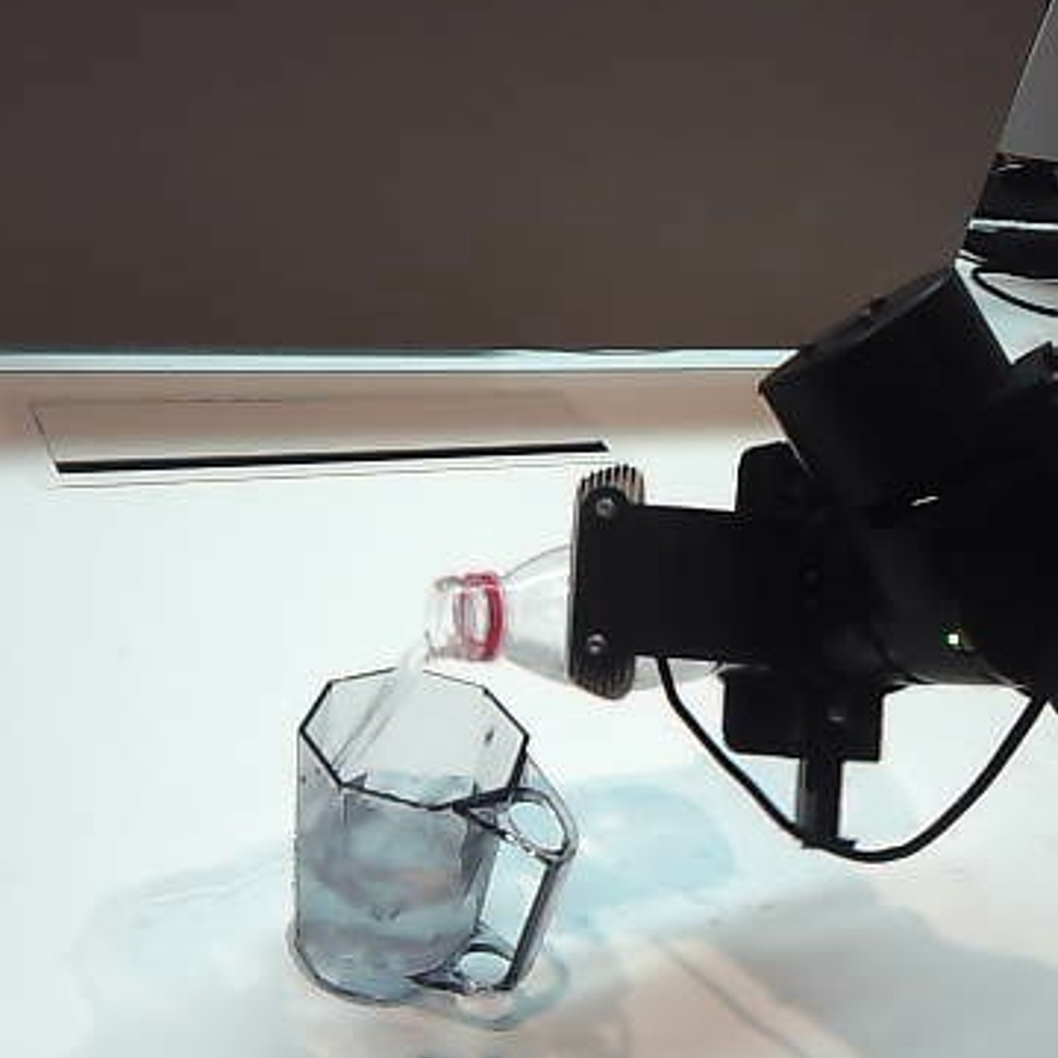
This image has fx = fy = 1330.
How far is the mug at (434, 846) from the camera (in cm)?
49.8
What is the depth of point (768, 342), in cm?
114.4
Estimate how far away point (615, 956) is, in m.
0.55
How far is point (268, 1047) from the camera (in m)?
0.47
